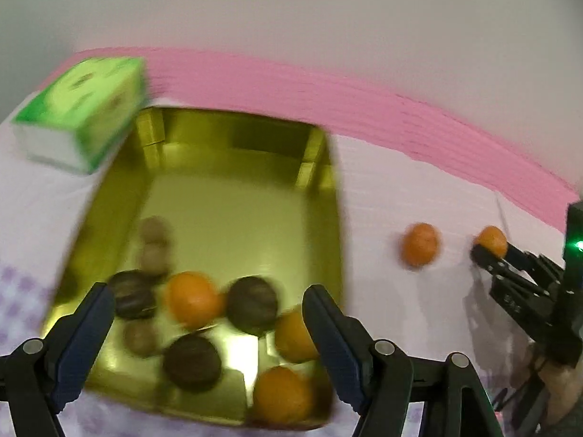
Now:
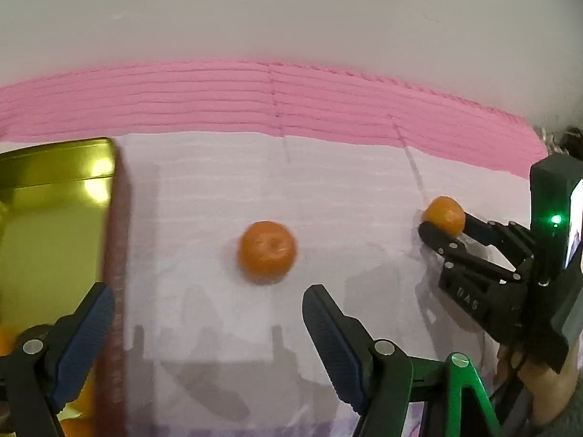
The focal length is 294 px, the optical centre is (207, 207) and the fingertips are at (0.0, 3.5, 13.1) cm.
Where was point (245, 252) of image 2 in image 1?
[409, 243]
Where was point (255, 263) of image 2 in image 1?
[415, 253]
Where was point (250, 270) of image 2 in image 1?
[410, 258]
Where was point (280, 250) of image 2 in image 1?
[432, 247]
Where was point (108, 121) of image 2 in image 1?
[279, 109]
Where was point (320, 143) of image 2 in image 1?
[440, 171]
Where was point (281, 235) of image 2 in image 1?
[433, 236]
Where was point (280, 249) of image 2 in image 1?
[432, 246]
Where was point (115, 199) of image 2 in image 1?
[332, 183]
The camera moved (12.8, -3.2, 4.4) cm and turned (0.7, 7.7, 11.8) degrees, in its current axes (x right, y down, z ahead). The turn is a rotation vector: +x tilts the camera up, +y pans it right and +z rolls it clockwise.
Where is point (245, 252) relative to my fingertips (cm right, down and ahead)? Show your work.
In image 1: (409, 243)
Lens distortion: too large to triangulate
Estimated depth ≈ 18.9 cm
Right of the camera = (x - centre x) · depth / focal length = (245 - 207) · 18.9 / 294 = 2.4 cm
Down from the camera = (y - centre y) · depth / focal length = (252 - 207) · 18.9 / 294 = 2.9 cm
From the fingertips = (right, down, depth) - fingertips = (2.4, 2.9, 18.9) - (0.0, 3.5, 13.1) = (2.4, -0.6, 5.8) cm
Between the fingers? no
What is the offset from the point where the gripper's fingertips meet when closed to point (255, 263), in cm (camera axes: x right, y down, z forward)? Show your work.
In image 1: (415, 253)
Lens distortion: too large to triangulate
Estimated depth ≈ 18.6 cm
Right of the camera = (x - centre x) · depth / focal length = (255 - 207) · 18.6 / 294 = 3.0 cm
Down from the camera = (y - centre y) · depth / focal length = (263 - 207) · 18.6 / 294 = 3.5 cm
From the fingertips = (right, down, depth) - fingertips = (3.0, 3.5, 18.6) - (0.0, 3.5, 13.1) = (3.0, 0.0, 5.5) cm
Between the fingers? no
